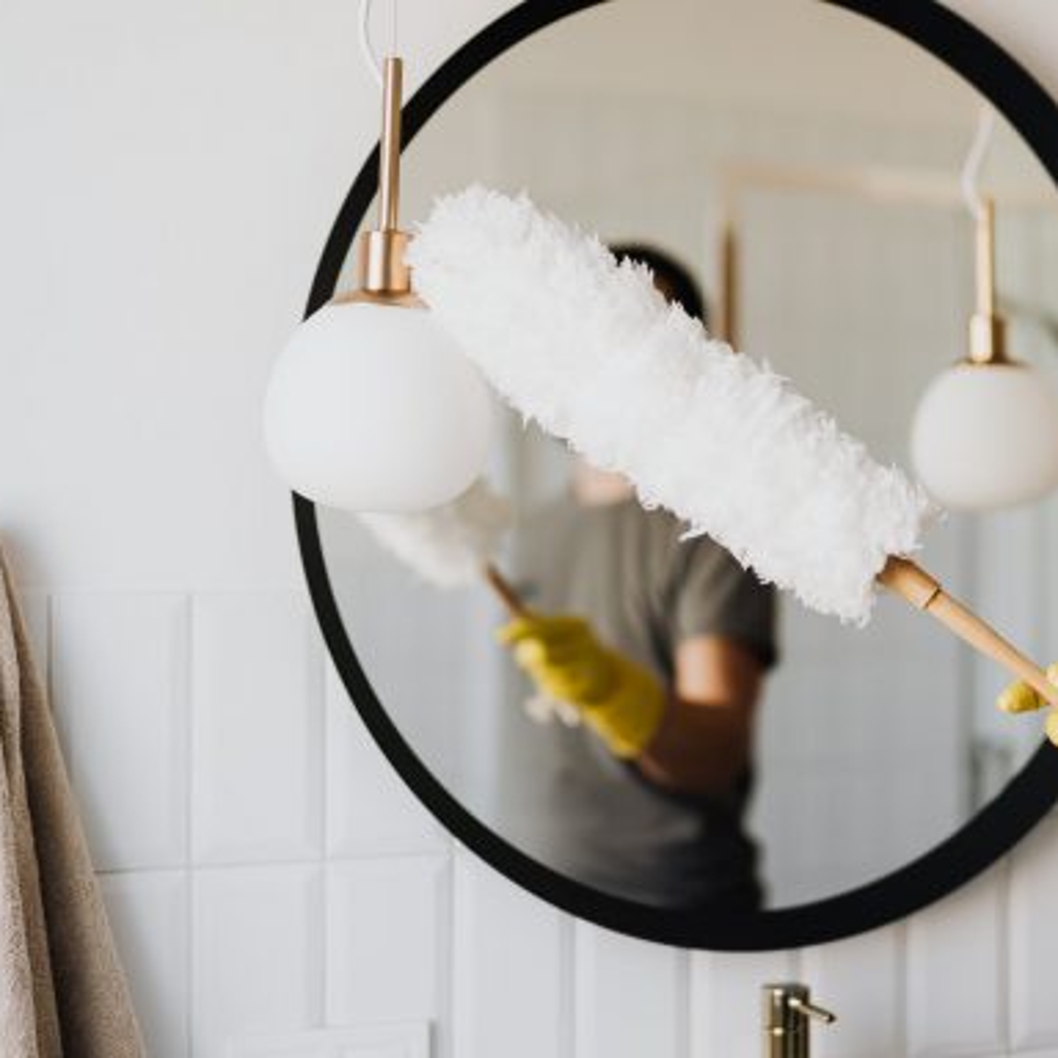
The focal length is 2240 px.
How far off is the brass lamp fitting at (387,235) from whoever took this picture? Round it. 144 cm from the camera.
